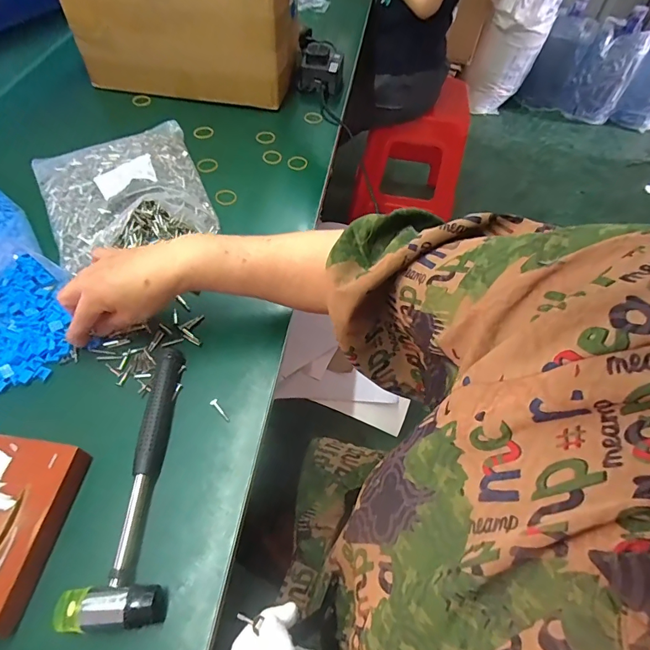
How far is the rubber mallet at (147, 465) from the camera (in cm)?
38.9
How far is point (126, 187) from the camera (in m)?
0.559
